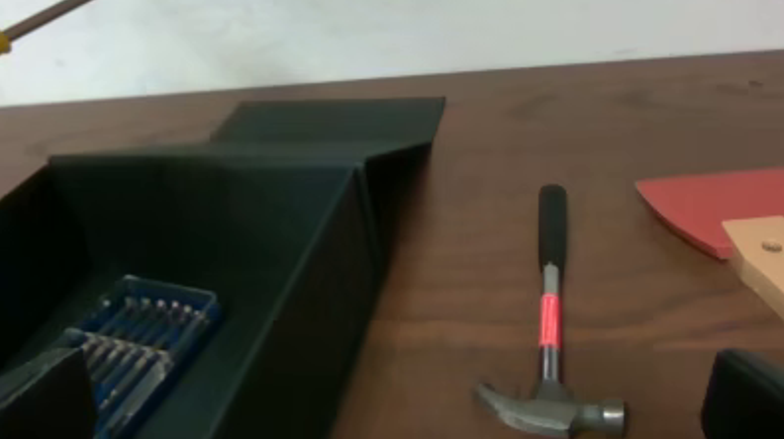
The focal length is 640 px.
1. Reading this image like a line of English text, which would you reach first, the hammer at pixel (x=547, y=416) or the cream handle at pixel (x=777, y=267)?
the hammer
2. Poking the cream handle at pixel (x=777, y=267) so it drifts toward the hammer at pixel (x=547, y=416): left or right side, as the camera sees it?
right
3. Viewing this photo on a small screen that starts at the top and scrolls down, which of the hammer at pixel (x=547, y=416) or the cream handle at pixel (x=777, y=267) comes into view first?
the cream handle
